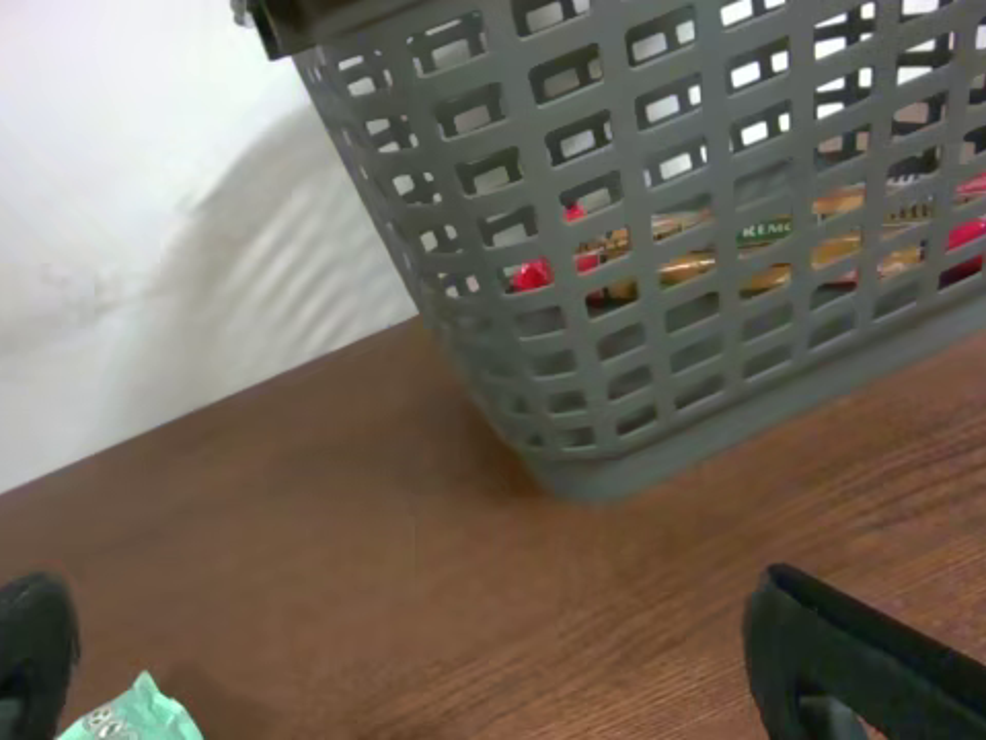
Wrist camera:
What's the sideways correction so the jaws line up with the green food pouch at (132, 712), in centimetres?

13.7 left

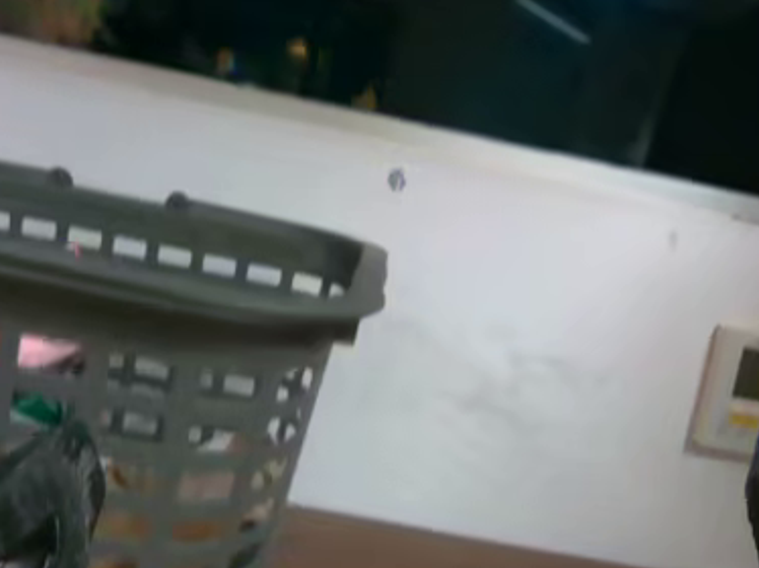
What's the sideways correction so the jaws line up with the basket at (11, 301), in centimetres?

16.0 left

